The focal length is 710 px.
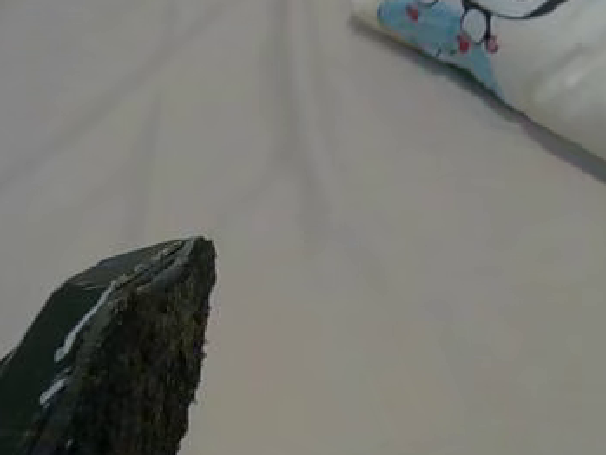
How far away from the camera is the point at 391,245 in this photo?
1.565 feet

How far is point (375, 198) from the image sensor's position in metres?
0.50

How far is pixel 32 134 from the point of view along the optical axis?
616mm

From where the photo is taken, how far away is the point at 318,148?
542 mm

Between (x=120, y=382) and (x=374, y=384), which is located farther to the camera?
(x=374, y=384)

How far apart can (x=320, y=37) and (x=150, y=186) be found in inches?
7.78

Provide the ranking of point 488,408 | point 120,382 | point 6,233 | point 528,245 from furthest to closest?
point 6,233, point 528,245, point 488,408, point 120,382

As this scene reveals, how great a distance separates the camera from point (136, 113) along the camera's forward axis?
609mm

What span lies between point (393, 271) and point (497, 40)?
0.17 meters

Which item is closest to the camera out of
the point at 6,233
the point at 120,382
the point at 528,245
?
the point at 120,382

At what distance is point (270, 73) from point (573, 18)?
260 mm

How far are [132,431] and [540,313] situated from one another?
0.38 metres

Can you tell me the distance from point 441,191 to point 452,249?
4.8 centimetres

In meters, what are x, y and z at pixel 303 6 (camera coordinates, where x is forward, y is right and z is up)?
(0.650, 0.000, 0.203)

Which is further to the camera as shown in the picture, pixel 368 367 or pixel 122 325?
pixel 368 367

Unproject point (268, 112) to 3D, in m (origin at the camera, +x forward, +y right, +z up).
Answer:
(0.579, -0.028, 0.093)

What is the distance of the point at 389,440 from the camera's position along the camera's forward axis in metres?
0.40

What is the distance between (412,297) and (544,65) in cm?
17.8

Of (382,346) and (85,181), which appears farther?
(85,181)

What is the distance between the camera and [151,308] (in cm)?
8.5

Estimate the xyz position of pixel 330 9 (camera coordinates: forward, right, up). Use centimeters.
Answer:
(63.8, 2.5, 19.7)

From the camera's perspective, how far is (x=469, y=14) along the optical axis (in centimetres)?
48.6

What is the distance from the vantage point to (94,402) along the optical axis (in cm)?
7.0
